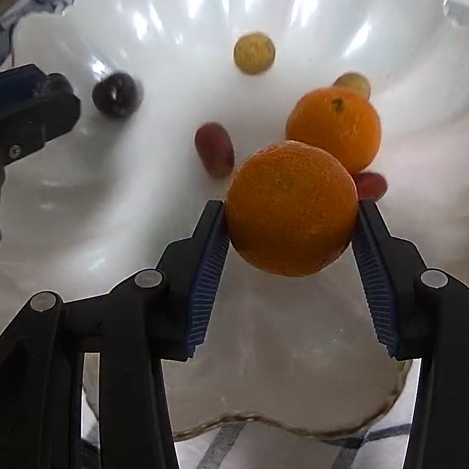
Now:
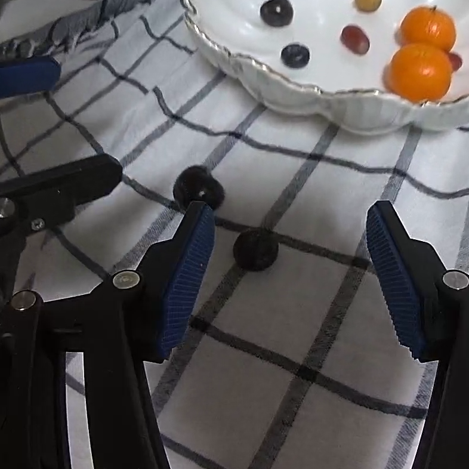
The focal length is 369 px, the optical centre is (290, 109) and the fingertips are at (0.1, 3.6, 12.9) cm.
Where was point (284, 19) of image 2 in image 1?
[129, 105]
